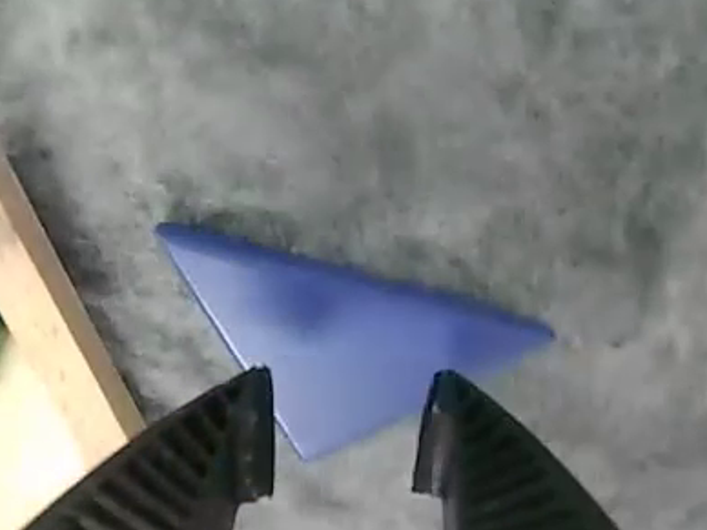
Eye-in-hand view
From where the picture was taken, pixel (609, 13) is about 13 cm away.
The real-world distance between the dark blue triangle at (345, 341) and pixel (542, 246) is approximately 4 cm.
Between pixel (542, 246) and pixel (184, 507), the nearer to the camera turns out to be pixel (184, 507).
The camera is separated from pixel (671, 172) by 14 cm.
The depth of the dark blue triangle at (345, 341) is 14 cm.
